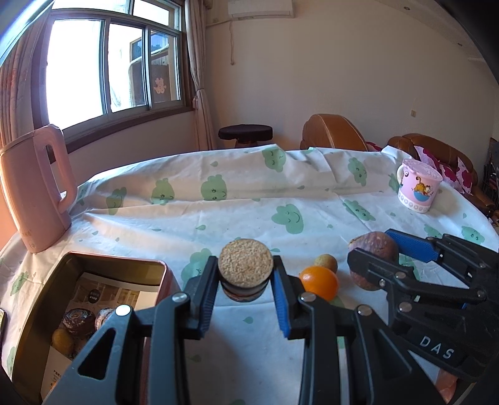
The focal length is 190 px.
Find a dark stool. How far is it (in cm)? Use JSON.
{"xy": [245, 132], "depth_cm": 183.1}
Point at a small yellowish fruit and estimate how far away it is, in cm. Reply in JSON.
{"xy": [326, 263], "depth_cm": 16.9}
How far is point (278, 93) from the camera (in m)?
1.977
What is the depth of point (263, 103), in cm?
208.2
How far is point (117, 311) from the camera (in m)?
0.061
